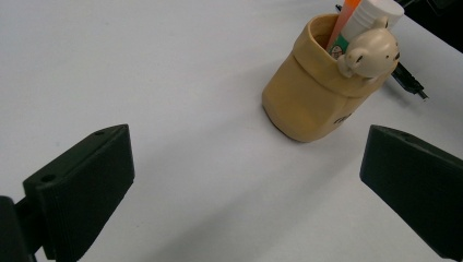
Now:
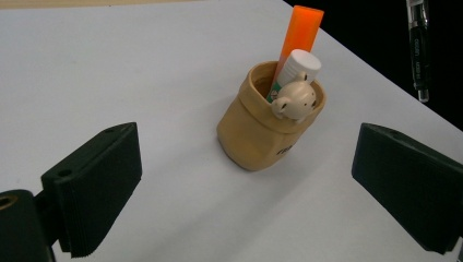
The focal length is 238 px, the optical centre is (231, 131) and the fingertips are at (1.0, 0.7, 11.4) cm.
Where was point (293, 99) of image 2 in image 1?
[371, 50]
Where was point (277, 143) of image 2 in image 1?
[338, 109]
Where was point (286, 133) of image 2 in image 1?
[350, 97]
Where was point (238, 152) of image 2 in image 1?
[287, 121]
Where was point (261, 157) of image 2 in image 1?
[316, 127]
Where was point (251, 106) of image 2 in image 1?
[310, 64]
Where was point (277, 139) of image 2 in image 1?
[339, 104]
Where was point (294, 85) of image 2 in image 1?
[371, 34]
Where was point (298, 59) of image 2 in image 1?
[375, 3]
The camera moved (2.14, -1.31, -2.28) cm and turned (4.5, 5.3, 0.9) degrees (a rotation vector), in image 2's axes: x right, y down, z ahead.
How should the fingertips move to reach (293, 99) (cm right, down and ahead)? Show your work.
Same point in image 1: (371, 50)
Lens distortion: small
Corrected for the turn = (371, 50) rotated by (-4.5, -5.3, -0.9) degrees = (339, 72)
Disparity in x = 339 − 293 = 46 px
Pixels from centre = 339 − 231 = 108 px
Depth = (focal length × move right − pixels from centre × move ahead) / disparity = (238 × 2.14 − 108 × (-2.28)) / 46 = (509.32 − (-246.24)) / 46 = 755.56 / 46 = 16.4 cm
Right of the camera = (x − centre x) × depth / focal length = (293 − 231) × 16.4 / 238 = 4.3 cm
Down from the camera = (y − centre y) × depth / focal length = (99 − 131) × 16.4 / 238 = -2.2 cm
From the fingertips = (right, down, depth) − fingertips = (4.3, -2.2, 16.4) − (1.0, 0.7, 11.4) = (3.3, -2.9, 5.0) cm
Between the fingers? no
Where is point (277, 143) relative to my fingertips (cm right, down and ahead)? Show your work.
Same point in image 1: (338, 109)
Lens distortion: small
Corrected for the turn = (338, 109) rotated by (-4.5, -5.3, -0.9) degrees = (312, 127)
Disparity in x = 312 − 277 = 35 px
Pixels from centre = 312 − 231 = 81 px
Depth = (focal length × move right − pixels from centre × move ahead) / disparity = (238 × 2.14 − 81 × (-2.28)) / 35 = (509.32 − (-184.68)) / 35 = 694 / 35 = 19.8 cm
Right of the camera = (x − centre x) × depth / focal length = (277 − 231) × 19.8 / 238 = 3.8 cm
Down from the camera = (y − centre y) × depth / focal length = (143 − 131) × 19.8 / 238 = 1.0 cm
From the fingertips = (right, down, depth) − fingertips = (3.8, 1.0, 19.8) − (1.0, 0.7, 11.4) = (2.8, 0.3, 8.4) cm
Between the fingers? no
